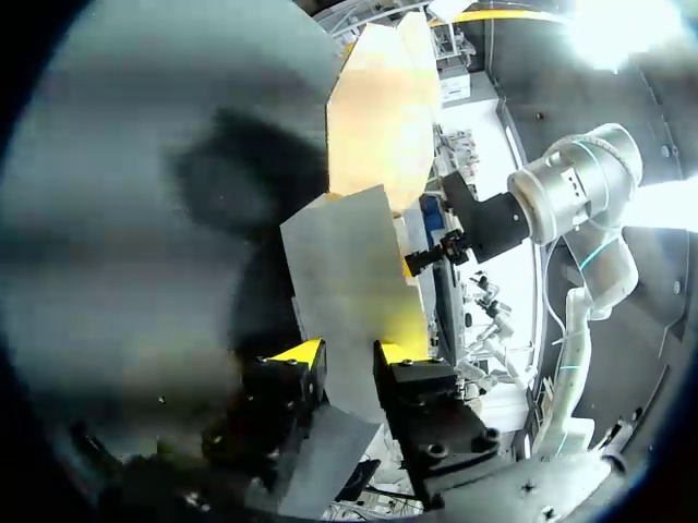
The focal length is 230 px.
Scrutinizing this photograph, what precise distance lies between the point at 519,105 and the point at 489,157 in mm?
1430

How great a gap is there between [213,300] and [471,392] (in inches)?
207.37

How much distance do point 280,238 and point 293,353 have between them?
0.262 feet

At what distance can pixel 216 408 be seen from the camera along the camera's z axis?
0.08 m

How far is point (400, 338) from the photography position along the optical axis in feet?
0.36

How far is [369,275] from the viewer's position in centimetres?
11.1

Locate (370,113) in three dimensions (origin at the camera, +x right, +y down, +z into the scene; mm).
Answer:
(11, -82, 115)

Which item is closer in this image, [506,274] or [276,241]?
[276,241]

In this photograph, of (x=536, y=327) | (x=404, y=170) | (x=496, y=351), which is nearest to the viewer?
(x=404, y=170)

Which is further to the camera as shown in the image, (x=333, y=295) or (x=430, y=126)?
(x=430, y=126)

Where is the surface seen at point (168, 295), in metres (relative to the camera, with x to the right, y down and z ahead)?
(-0.079, 0.017, 0.076)

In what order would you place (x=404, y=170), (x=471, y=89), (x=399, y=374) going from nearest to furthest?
(x=399, y=374)
(x=404, y=170)
(x=471, y=89)

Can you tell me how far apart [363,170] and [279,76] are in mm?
142

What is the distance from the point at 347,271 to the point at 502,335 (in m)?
1.55

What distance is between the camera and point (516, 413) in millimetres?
3629

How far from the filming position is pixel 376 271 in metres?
0.11

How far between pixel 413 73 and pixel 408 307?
0.545ft

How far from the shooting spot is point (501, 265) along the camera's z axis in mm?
4041

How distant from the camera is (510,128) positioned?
3301mm

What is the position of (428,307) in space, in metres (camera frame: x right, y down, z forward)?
(0.197, 0.133, 0.556)

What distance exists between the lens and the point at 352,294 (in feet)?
0.38

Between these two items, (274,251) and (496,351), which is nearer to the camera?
(274,251)

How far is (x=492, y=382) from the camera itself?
1300 mm
